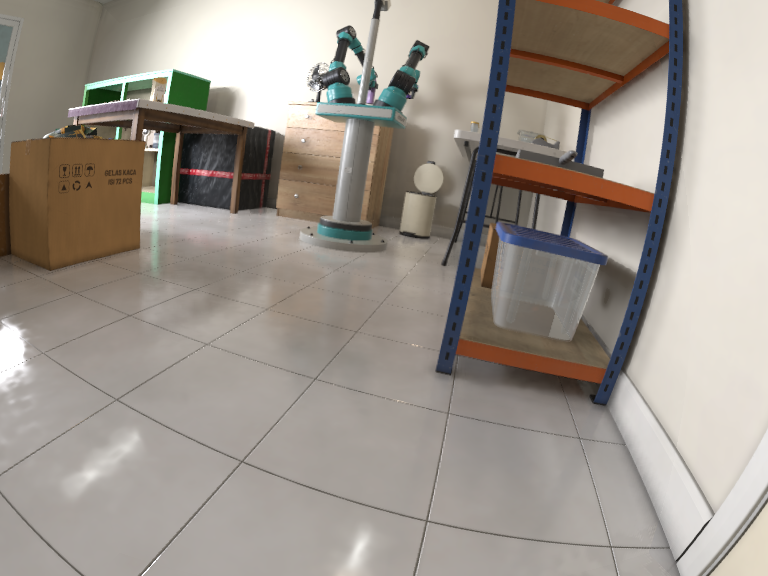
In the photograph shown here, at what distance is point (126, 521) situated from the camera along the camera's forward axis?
1.184ft

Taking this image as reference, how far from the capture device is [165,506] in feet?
1.337

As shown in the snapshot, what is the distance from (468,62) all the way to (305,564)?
3414 mm

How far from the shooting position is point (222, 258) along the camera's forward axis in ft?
5.311

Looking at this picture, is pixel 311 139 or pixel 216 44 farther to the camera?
pixel 216 44

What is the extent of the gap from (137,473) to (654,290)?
3.458 ft

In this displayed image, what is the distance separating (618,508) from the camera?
0.501m

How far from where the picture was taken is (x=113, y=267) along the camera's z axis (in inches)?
49.86

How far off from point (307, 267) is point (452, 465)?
4.037 feet

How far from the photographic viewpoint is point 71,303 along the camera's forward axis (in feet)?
2.960

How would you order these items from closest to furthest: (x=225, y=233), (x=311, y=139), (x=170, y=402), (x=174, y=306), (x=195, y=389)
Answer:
1. (x=170, y=402)
2. (x=195, y=389)
3. (x=174, y=306)
4. (x=225, y=233)
5. (x=311, y=139)

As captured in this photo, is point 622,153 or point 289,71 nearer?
point 622,153

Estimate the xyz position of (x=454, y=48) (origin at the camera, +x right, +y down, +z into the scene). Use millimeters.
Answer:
(595, -2021, 2845)

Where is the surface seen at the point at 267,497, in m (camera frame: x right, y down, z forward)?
(-0.162, 0.291, 0.474)

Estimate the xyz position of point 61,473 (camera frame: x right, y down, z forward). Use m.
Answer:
(-0.467, 0.269, 0.386)

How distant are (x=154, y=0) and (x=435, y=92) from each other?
3.793 meters

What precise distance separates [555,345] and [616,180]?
0.619 meters

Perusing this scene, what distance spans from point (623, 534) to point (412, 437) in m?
0.407

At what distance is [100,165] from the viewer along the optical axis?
1.232 metres

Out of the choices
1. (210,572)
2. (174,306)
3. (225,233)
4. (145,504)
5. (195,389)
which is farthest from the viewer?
(225,233)

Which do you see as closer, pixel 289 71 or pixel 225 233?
pixel 225 233

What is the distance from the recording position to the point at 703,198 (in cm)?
57.0

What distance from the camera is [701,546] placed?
333mm
